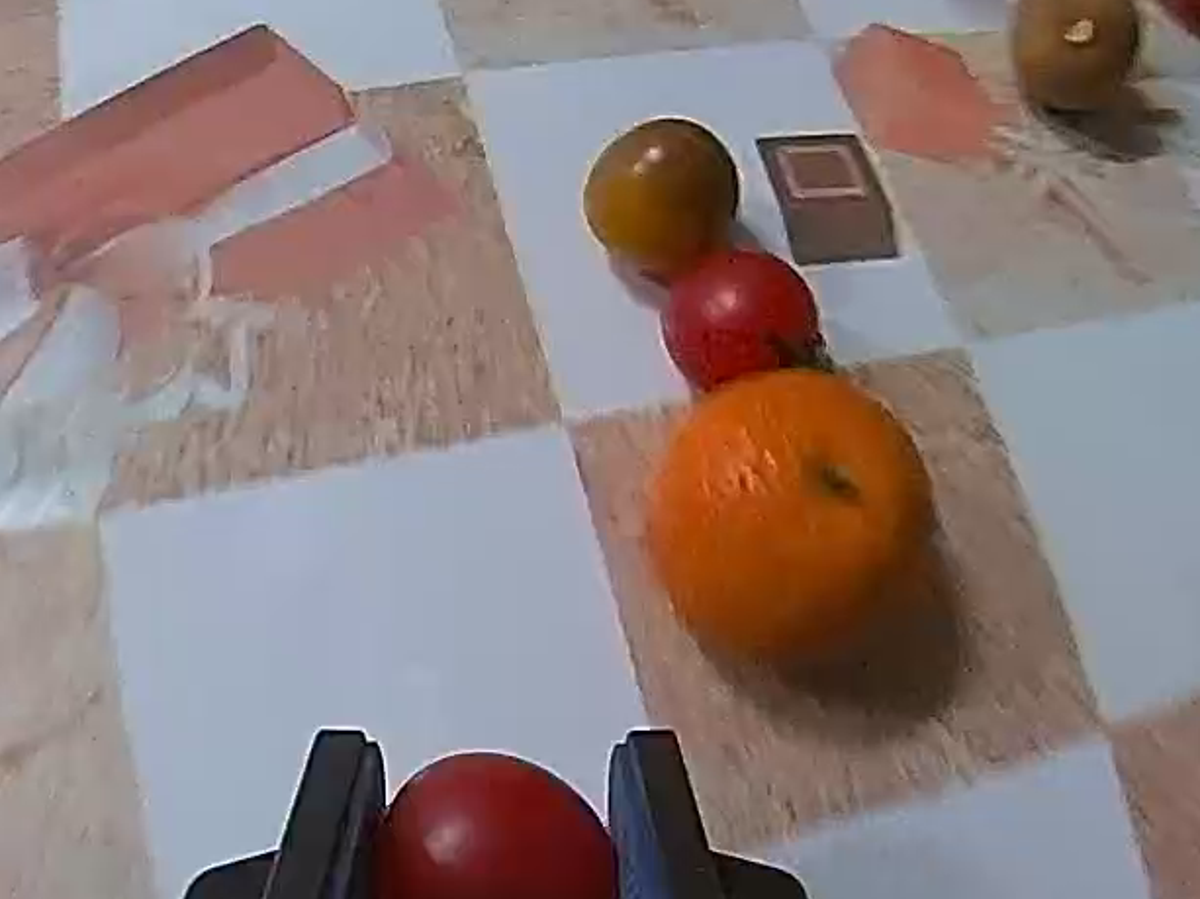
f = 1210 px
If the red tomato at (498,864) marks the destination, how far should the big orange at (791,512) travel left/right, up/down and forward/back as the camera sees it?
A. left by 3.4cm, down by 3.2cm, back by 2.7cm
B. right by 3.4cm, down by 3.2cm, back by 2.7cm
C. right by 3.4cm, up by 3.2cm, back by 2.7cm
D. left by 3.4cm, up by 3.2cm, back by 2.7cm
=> A.
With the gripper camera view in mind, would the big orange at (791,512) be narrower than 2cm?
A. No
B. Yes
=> A.
